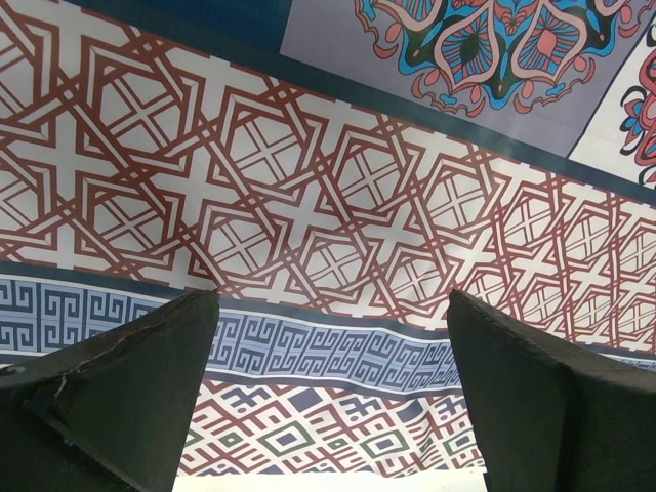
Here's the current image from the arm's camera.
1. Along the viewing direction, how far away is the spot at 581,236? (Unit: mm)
approximately 181 millimeters
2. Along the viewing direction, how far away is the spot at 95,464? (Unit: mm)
approximately 77 millimeters
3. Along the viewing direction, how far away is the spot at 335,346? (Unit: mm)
approximately 187 millimeters
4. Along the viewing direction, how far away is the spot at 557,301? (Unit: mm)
approximately 202 millimeters
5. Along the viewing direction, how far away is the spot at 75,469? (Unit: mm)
approximately 72 millimeters
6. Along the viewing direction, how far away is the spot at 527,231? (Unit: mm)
approximately 172 millimeters
